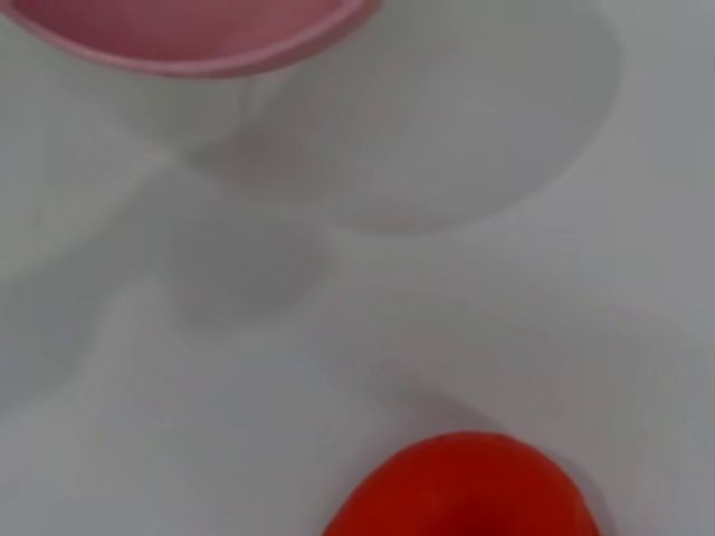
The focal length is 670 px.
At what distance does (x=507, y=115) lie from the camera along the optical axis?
0.328 m

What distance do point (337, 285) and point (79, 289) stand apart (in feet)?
0.412

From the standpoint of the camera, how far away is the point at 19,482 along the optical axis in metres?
0.297

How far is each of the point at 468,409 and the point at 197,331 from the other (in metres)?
0.127

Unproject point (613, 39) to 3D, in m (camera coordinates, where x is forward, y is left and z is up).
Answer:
(0.335, -0.122, 0.113)

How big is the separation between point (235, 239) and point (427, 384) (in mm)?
116

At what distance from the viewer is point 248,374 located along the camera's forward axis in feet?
0.976

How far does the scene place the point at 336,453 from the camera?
11.15 inches

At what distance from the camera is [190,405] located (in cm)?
29.6

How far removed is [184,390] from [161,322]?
36 mm

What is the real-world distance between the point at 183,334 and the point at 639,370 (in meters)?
0.196

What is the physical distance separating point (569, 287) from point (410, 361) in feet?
0.244

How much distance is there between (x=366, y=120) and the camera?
1.108 feet

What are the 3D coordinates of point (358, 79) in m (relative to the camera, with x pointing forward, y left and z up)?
(0.343, 0.004, 0.096)

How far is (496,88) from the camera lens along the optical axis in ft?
1.096

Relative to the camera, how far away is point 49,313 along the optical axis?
32.4 centimetres

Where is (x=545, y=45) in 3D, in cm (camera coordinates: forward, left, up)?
(34.0, -9.0, 11.2)

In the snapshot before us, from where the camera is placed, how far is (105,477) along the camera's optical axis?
0.294 metres
